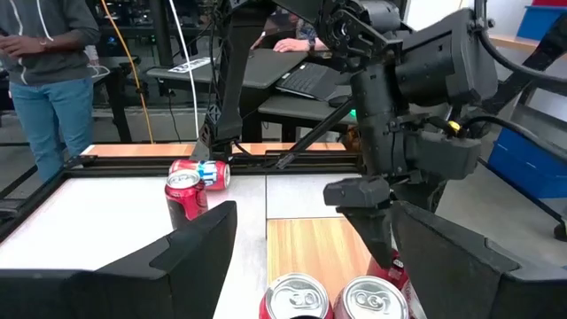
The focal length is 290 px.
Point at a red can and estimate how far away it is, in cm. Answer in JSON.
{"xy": [186, 195], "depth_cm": 45.9}
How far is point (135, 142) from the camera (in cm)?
243.1
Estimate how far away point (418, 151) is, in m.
0.274
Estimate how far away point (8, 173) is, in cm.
209.1
